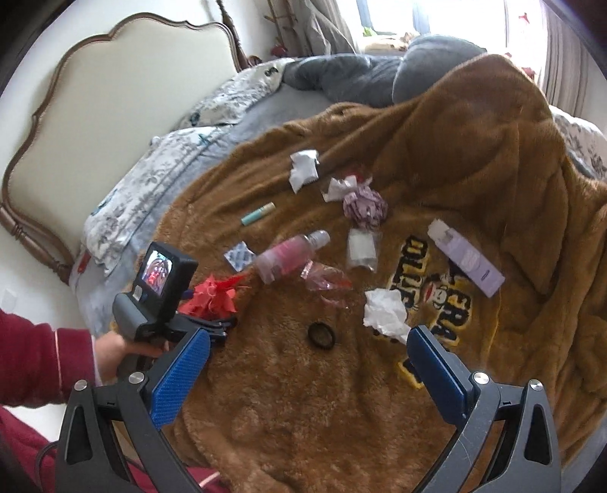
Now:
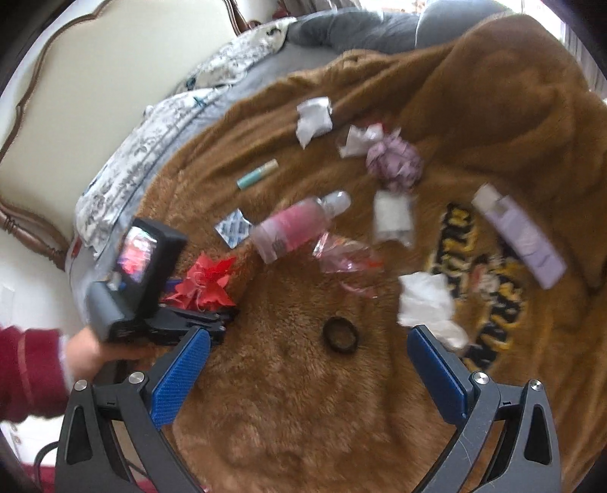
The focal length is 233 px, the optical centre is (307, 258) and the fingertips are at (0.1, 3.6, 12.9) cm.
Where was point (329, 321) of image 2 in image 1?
[312, 325]
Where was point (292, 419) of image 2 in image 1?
[285, 400]
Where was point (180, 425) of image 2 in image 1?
[189, 412]
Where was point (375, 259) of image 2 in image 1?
[346, 280]
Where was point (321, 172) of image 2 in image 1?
[308, 214]
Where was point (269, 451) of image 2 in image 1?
[266, 428]
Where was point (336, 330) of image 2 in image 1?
[318, 332]
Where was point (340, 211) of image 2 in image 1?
[322, 245]
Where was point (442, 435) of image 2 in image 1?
[405, 413]
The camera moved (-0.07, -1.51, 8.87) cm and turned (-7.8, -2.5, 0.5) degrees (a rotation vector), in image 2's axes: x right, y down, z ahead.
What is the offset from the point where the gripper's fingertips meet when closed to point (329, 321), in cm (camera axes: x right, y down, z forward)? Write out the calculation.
In image 1: (312, 325)
Lens distortion: small
With the camera's turn undone = (312, 325) rotated by (7.8, 2.5, -0.5) degrees = (322, 292)
Disparity in y = 292 - 321 = -29 px
Pixels from centre = 292 - 258 = 34 px
Depth = (focal length * move down - pixels from centre * move ahead) / disparity = (233 * (-1.51) - 34 * 8.87) / (-29) = (-351.83 - 301.58) / (-29) = -653.41 / (-29) = 22.5 cm
Right of the camera ≈ 2.2 cm
Down from the camera ≈ 6.3 cm
From the fingertips = (right, down, depth) - fingertips = (2.2, 6.3, 22.5) - (0.1, 3.6, 12.9) = (2.1, 2.7, 9.6) cm
Is that point where the fingertips would close? no
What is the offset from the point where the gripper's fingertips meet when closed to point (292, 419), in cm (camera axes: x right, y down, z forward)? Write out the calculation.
In image 1: (285, 400)
Lens distortion: too large to triangulate
Depth by eye ≈ 19.0 cm
Right of the camera ≈ -1.5 cm
Down from the camera ≈ 15.9 cm
From the fingertips = (right, down, depth) - fingertips = (-1.5, 15.9, 19.0) - (0.1, 3.6, 12.9) = (-1.6, 12.3, 6.1) cm
Is that point where the fingertips would close? no
